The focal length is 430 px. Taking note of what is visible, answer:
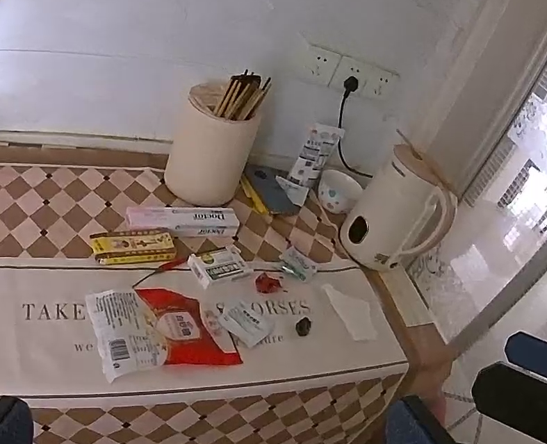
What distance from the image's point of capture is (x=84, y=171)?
816 mm

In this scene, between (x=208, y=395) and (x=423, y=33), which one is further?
(x=423, y=33)

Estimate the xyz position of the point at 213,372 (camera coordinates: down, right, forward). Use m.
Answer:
(0.217, -0.085, 0.587)

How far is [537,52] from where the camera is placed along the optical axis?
2.393 feet

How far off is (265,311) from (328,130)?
0.474 m

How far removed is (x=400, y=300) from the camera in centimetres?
88.4

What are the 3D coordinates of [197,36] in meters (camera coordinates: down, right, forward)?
(-0.371, -0.137, 0.780)

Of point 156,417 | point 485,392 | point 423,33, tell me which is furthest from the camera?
point 423,33

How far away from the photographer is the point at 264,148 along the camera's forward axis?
40.49 inches

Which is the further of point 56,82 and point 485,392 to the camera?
point 56,82

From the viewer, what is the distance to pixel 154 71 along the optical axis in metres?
0.803

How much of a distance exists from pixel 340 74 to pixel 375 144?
0.240m

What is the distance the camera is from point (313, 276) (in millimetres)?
837

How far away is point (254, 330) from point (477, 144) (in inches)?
26.73

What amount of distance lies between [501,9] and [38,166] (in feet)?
3.405

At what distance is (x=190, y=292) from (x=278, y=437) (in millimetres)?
335

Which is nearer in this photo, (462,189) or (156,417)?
(156,417)

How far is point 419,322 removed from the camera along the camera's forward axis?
0.853 m

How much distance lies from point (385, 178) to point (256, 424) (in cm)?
53.3

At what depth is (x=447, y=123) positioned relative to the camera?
90.9 centimetres

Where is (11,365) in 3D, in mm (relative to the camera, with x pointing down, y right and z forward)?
(185, -342, 461)

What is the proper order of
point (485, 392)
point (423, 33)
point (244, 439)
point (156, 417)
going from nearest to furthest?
point (485, 392)
point (156, 417)
point (244, 439)
point (423, 33)

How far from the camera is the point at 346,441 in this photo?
864 millimetres
